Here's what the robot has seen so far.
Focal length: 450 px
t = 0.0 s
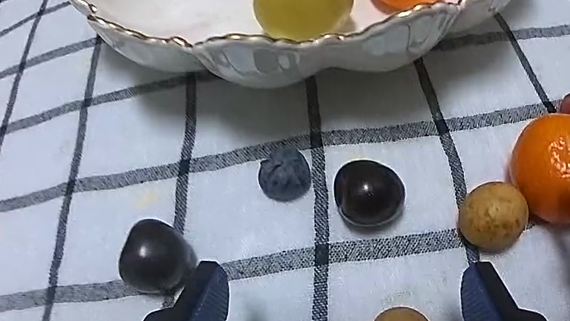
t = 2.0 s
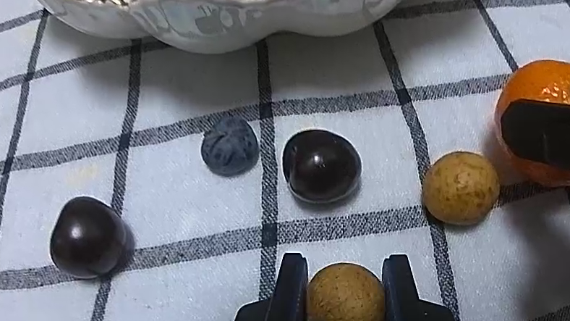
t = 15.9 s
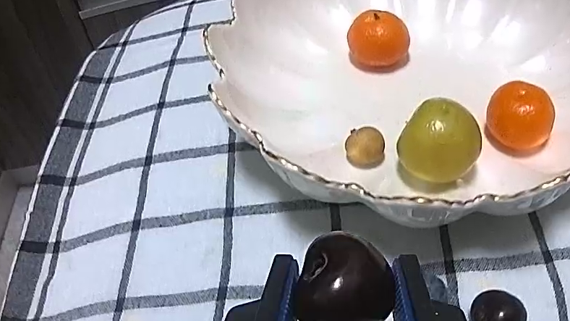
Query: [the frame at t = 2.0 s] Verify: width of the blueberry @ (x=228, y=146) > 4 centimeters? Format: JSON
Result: {"estimate": false}
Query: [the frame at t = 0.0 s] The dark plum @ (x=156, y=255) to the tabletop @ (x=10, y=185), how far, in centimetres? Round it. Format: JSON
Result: {"estimate_cm": 11}
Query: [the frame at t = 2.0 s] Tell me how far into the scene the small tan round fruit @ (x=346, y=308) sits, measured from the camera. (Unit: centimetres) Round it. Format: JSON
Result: {"estimate_cm": 10}
